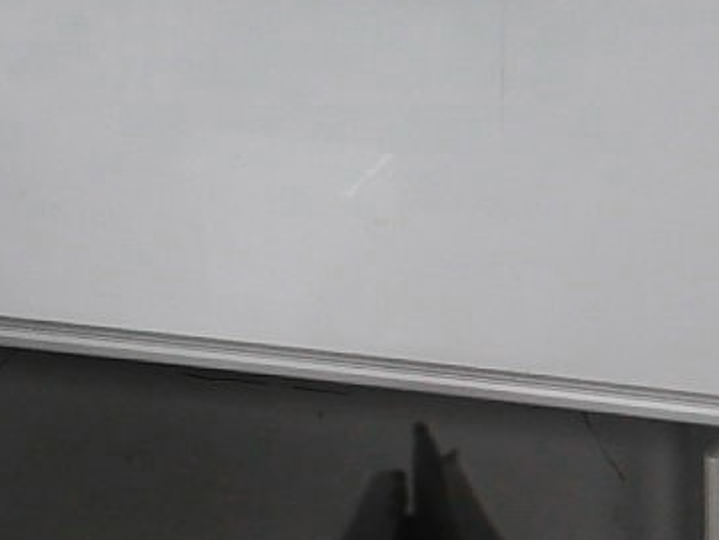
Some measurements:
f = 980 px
Q: Judge whether point <562, 188> lies more than 30 cm away from the camera. Return a boolean.
A: True
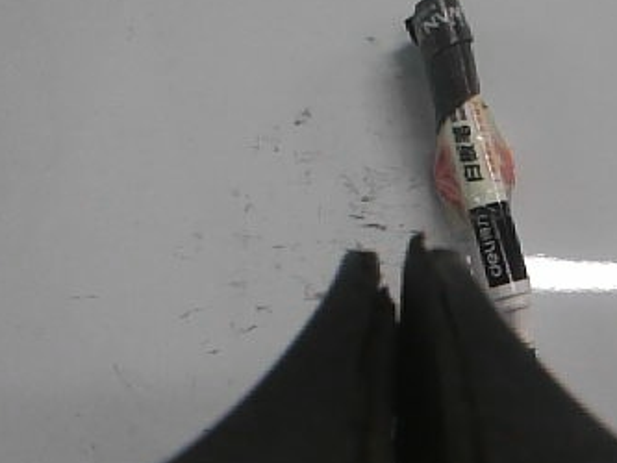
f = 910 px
Q: Judge whether point <128, 217> lies more than 20 cm away from the camera. Return a boolean.
A: True
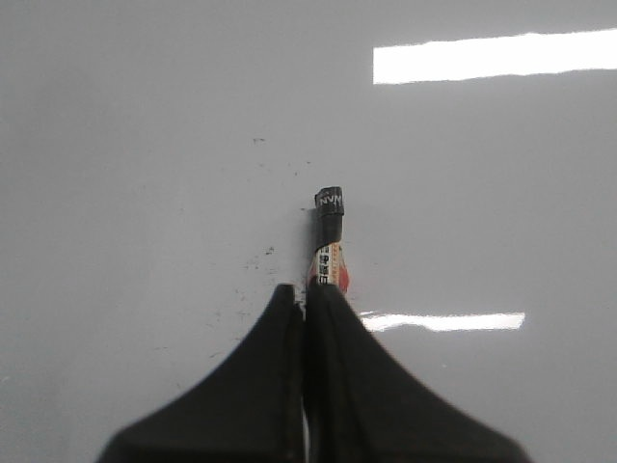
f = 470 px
Q: Judge whether point <283, 342> lies more than 20 cm away from the camera. Return a boolean.
A: False
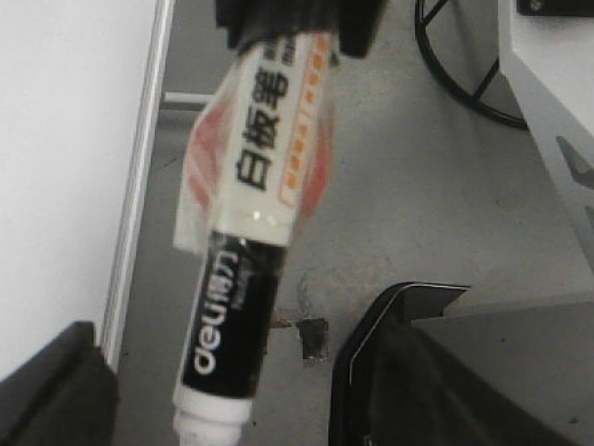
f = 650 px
Q: Judge whether point <419, 152> lies more than 80 cm away from the camera. Return a boolean.
A: True
